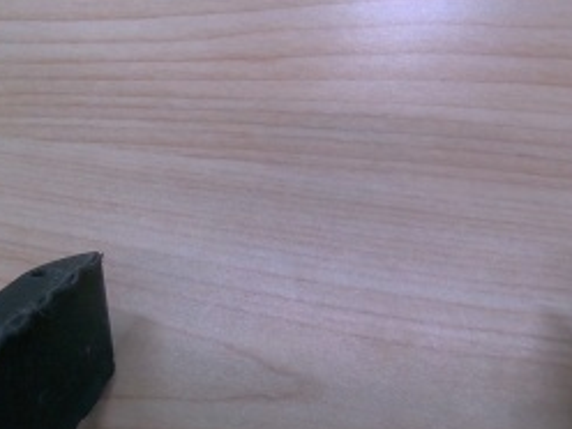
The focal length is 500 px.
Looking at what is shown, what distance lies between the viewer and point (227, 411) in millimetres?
92

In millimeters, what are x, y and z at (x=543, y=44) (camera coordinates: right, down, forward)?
(69, -46, 134)

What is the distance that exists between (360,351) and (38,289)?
58mm

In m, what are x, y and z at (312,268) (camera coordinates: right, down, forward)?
(0.006, 0.012, 0.105)

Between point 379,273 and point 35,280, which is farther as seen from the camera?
point 379,273

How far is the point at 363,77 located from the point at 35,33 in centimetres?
9.1

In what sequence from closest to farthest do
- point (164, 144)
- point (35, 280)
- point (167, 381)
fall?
point (35, 280) → point (167, 381) → point (164, 144)

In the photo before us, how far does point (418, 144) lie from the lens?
119mm

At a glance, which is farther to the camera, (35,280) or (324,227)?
(324,227)

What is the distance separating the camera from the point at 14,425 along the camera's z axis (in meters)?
0.061

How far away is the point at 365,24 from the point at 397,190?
0.054 metres

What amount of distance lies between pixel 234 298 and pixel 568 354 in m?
0.067

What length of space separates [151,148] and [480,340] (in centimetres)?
8.5

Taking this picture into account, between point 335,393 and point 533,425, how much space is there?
3.7cm

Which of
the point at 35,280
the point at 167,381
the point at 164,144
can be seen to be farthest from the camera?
the point at 164,144

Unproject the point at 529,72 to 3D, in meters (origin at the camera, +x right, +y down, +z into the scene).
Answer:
(0.064, -0.037, 0.129)

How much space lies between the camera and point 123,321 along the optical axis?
0.102 m

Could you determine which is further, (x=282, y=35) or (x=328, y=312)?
(x=282, y=35)

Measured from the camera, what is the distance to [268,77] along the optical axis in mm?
132

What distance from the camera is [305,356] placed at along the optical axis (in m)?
0.097

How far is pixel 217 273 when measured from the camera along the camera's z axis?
106 mm

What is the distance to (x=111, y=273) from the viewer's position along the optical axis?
107 mm

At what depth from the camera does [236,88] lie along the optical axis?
0.130 metres
